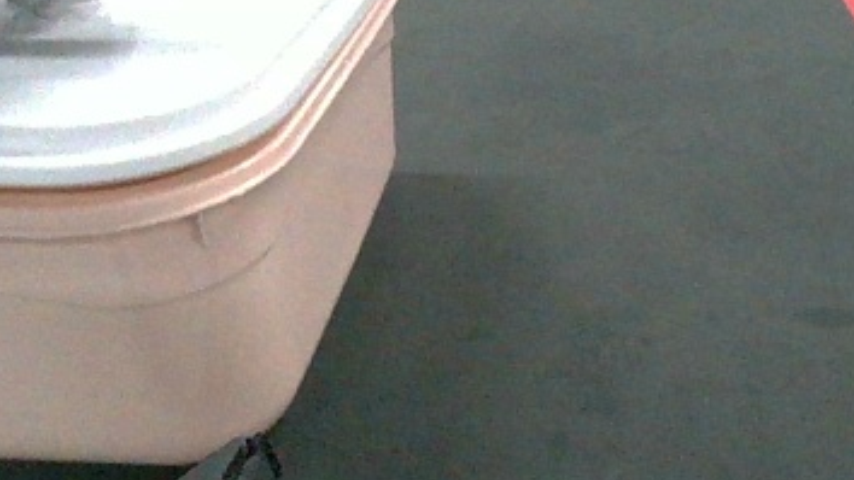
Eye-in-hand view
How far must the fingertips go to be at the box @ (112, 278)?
From the fingertips, the distance to the box @ (112, 278) comes to 10.7 inches.
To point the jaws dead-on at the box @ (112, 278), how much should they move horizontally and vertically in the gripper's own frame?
In the tool frame, pointing the fingers straight at the box @ (112, 278) calls for a shift of 6.5 inches to the left and 3.9 inches down.
